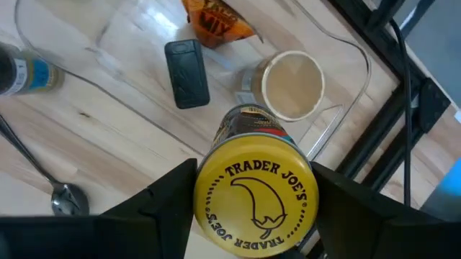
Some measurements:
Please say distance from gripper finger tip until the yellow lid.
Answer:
Approximately 26 mm.
